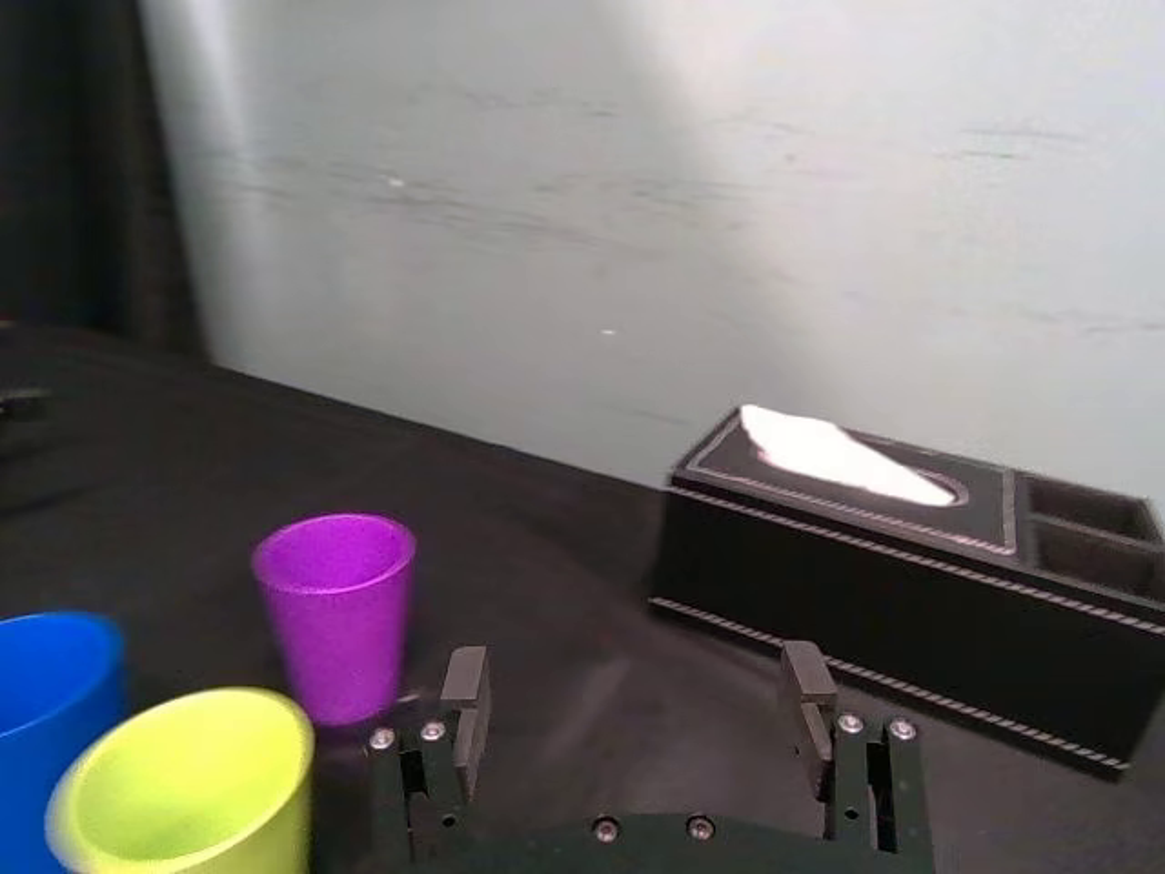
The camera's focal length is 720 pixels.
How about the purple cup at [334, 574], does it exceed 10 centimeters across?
no
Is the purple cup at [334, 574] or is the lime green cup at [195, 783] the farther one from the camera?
The purple cup, by depth.
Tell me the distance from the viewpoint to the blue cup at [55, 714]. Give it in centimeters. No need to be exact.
That's 22 centimeters.
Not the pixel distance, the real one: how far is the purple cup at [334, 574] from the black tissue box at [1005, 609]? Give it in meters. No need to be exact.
Somewhere around 0.32 meters.
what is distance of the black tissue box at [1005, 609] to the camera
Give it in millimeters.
Looks like 324 millimeters.
